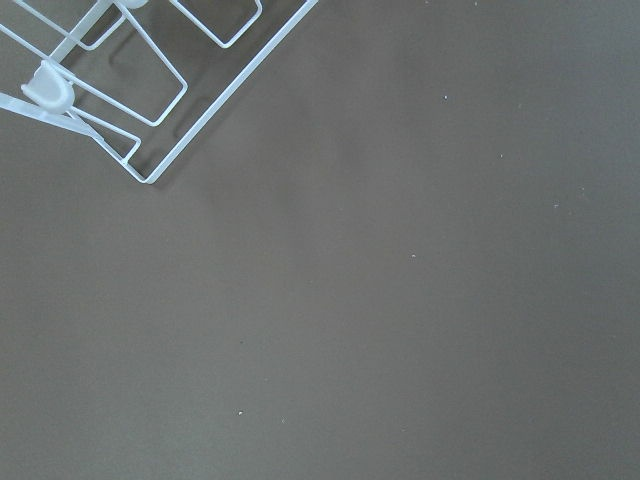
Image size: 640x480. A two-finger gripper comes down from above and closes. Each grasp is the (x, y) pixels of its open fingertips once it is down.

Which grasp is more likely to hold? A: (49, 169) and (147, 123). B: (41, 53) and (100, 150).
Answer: B

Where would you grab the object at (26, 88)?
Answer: [[37, 119], [112, 73]]

